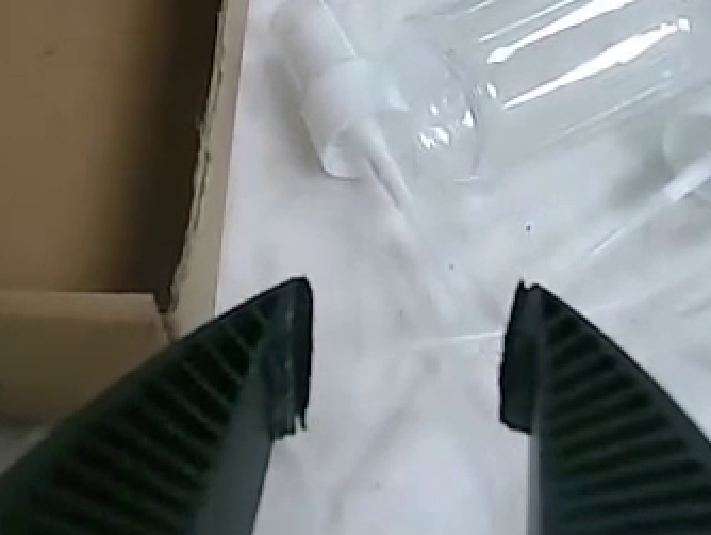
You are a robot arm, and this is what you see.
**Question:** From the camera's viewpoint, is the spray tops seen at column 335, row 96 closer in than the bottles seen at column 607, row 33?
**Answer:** Yes

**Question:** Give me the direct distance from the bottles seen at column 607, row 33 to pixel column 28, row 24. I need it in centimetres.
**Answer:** 14.9 centimetres

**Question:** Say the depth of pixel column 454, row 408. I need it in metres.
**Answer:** 0.199 metres

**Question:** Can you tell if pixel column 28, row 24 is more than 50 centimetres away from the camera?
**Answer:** No

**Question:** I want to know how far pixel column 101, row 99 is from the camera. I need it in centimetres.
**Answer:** 23.2 centimetres

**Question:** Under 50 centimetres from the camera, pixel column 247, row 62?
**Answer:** Yes

